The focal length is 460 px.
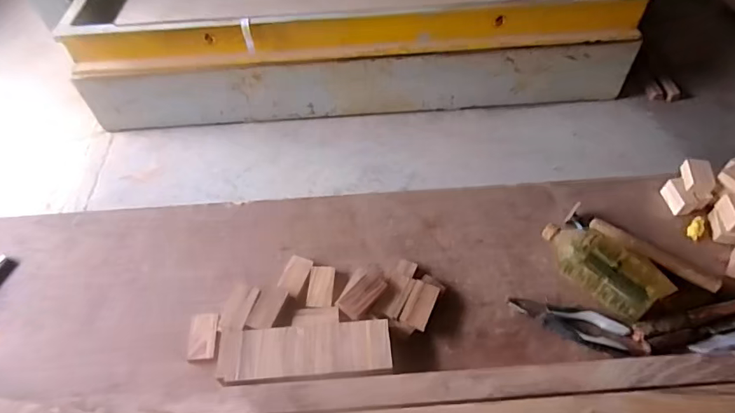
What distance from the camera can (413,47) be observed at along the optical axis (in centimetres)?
205.6

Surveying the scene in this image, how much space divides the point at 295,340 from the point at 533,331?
1.318ft

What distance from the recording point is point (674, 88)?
2.208 meters

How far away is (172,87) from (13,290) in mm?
1334

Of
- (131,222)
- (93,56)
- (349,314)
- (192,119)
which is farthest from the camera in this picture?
(192,119)

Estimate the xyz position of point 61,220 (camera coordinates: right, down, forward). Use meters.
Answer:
(-0.623, 0.029, 0.946)

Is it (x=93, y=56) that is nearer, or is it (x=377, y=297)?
(x=377, y=297)

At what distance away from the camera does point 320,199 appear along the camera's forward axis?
3.130 feet

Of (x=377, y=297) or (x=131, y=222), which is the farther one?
(x=131, y=222)

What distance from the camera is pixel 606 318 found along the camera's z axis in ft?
2.561

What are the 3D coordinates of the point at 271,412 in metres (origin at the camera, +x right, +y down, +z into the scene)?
(-0.141, 0.304, 0.686)

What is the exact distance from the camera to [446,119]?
7.159ft

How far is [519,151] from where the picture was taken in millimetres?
2155

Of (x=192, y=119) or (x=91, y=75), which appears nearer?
(x=91, y=75)

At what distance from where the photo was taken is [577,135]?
2137 millimetres

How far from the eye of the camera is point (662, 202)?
3.089 feet

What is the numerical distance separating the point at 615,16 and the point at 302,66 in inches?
52.30

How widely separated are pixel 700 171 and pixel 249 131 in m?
1.689

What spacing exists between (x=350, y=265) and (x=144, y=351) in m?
0.385

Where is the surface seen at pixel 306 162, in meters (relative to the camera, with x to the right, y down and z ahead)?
(-0.265, -0.193, 2.028)

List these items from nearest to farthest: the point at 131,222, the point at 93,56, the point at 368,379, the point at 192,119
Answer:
the point at 368,379
the point at 131,222
the point at 93,56
the point at 192,119

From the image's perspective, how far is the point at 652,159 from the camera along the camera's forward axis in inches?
82.73

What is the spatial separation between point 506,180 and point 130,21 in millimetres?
1736
